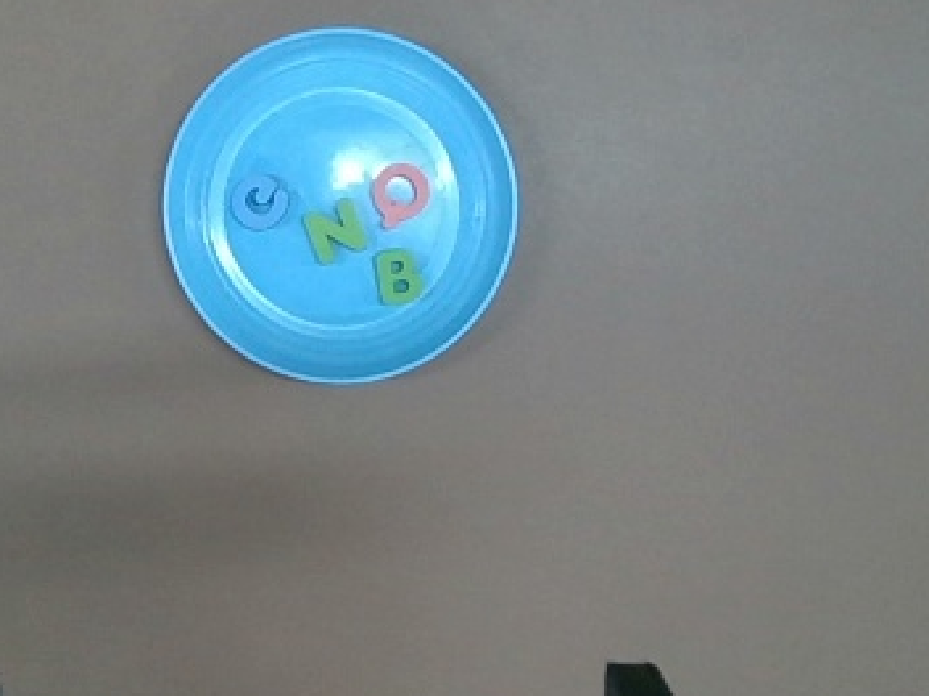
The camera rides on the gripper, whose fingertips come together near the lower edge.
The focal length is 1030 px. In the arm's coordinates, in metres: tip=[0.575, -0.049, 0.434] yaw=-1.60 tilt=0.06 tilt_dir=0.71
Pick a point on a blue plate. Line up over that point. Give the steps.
Blue plate: pixel (341, 354)
Spot straight below the gripper: (376, 368)
Offset right in the image ≈ -0.020 m
Offset up in the image ≈ 0.007 m
Image right, in the arm's axes = (cos(yaw), sin(yaw)) = (cos(-1.60), sin(-1.60)) = (-0.029, -1.000)
Image up, in the arm's axes = (-sin(yaw), cos(yaw)) = (1.000, -0.029)
Move = offset right · image right + offset up · image up = -0.020 · (-0.029, -1.000) + 0.007 · (1.000, -0.029) = (0.008, 0.020) m
New position = tip + move = (0.575, -0.049) + (0.008, 0.020) = (0.583, -0.029) m
Length of the move = √(0.008² + 0.020²) = 0.022 m
Lined up before the move (within 0.02 m)? 0.022 ≥ 0.02, so no
